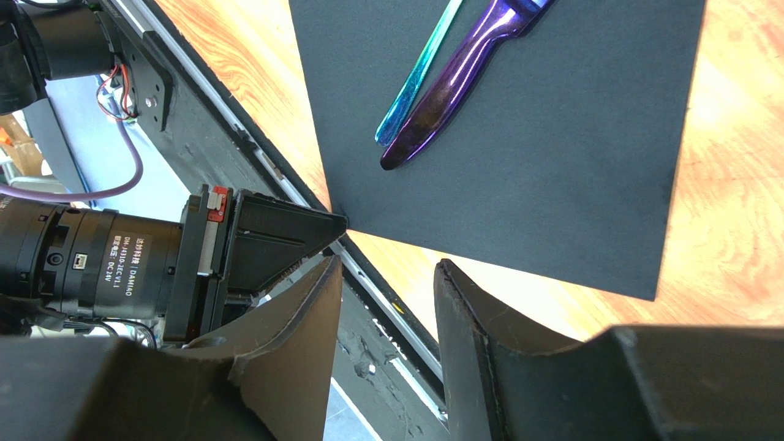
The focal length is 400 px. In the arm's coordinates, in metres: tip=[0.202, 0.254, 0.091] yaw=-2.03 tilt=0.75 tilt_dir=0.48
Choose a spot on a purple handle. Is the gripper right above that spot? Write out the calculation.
Purple handle: pixel (451, 87)
Going straight down, the gripper lands at: (479, 195)
Offset right in the image ≈ -0.016 m
Offset up in the image ≈ 0.055 m
Image right, in the arm's axes = (cos(yaw), sin(yaw)) = (cos(-2.03), sin(-2.03)) = (-0.443, -0.896)
Image up, in the arm's axes = (-sin(yaw), cos(yaw)) = (0.896, -0.443)
Move = offset right · image right + offset up · image up = -0.016 · (-0.443, -0.896) + 0.055 · (0.896, -0.443) = (0.056, -0.010) m
Goal = tip + move = (0.202, 0.254) + (0.056, -0.010) = (0.258, 0.244) m
Length of the move = √(0.056² + (-0.010)²) = 0.057 m
Lined up (within 0.02 m)? 0.057 ≥ 0.02, so no
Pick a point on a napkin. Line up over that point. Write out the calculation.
Napkin: pixel (552, 165)
Going straight down, the gripper lands at: (479, 195)
Offset right in the image ≈ 0.034 m
Offset up in the image ≈ 0.024 m
Image right, in the arm's axes = (cos(yaw), sin(yaw)) = (cos(-2.03), sin(-2.03)) = (-0.443, -0.896)
Image up, in the arm's axes = (-sin(yaw), cos(yaw)) = (0.896, -0.443)
Move = offset right · image right + offset up · image up = 0.034 · (-0.443, -0.896) + 0.024 · (0.896, -0.443) = (0.006, -0.041) m
Goal = tip + move = (0.202, 0.254) + (0.006, -0.041) = (0.208, 0.213) m
Length of the move = √(0.006² + (-0.041)²) = 0.041 m
Lined up before moving (within 0.02 m)? 0.041 ≥ 0.02, so no
